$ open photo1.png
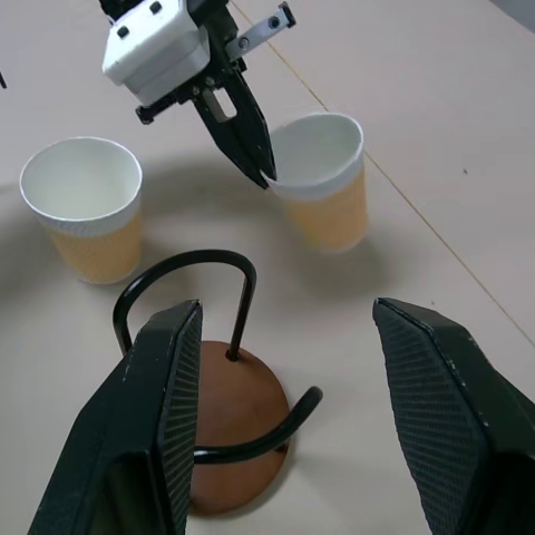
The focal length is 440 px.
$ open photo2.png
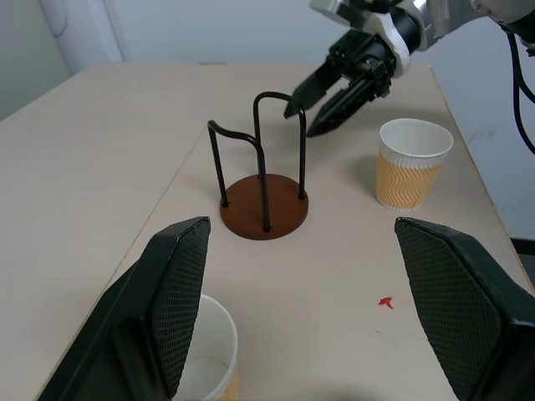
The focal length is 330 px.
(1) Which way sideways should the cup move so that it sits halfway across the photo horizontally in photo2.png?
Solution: left
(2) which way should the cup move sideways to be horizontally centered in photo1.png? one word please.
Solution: right
